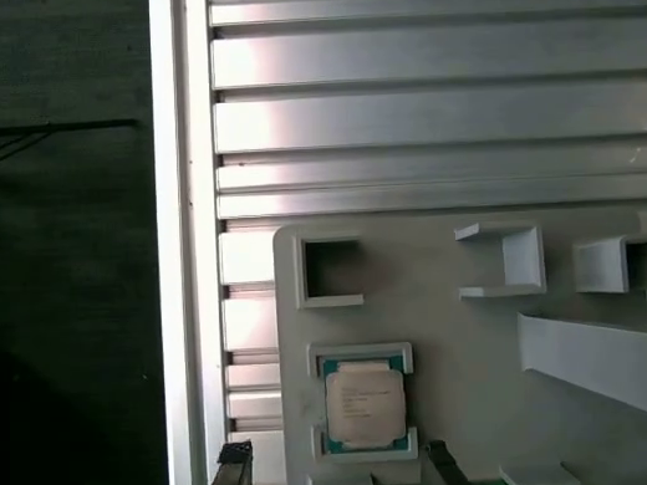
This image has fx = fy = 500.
### Range to point (90, 0)? Roughly is fine.
Approx. 120 cm.

### Is the separation between point (264, 111) and the camera under 40 cm? True or false?
True.

### Determine whether the grey holder plate at (457, 325) is positioned farther from the camera than point (26, 238). True or false?
False.

### From where this photo was taken, how far away is the cpu at (366, 411)? Roughly is fine.
Approx. 27 cm.

